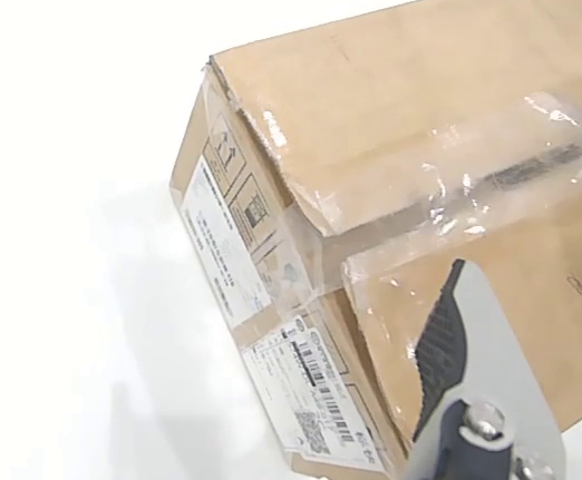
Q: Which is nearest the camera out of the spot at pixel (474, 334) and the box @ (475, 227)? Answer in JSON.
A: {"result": "spot at pixel (474, 334)"}
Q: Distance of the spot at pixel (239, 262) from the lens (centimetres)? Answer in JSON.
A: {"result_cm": 32.4}
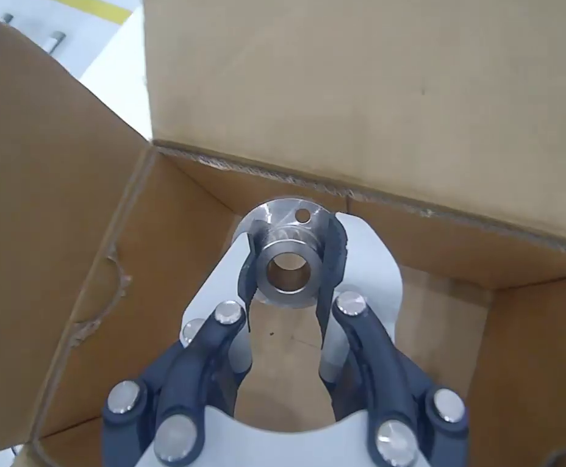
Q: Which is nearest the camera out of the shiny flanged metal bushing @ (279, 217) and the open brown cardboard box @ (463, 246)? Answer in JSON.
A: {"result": "shiny flanged metal bushing"}
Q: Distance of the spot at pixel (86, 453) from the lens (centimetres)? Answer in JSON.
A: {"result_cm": 20.3}
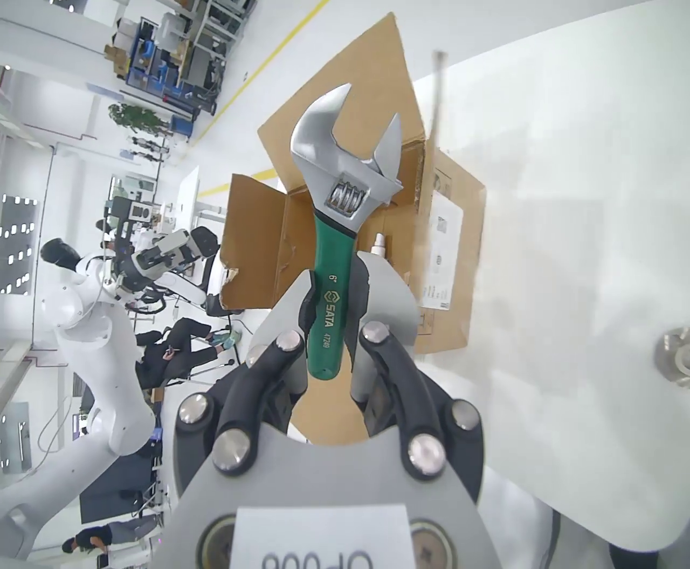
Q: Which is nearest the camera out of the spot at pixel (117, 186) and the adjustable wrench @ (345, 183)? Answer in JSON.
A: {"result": "adjustable wrench @ (345, 183)"}
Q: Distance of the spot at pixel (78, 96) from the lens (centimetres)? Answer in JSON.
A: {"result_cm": 452.3}
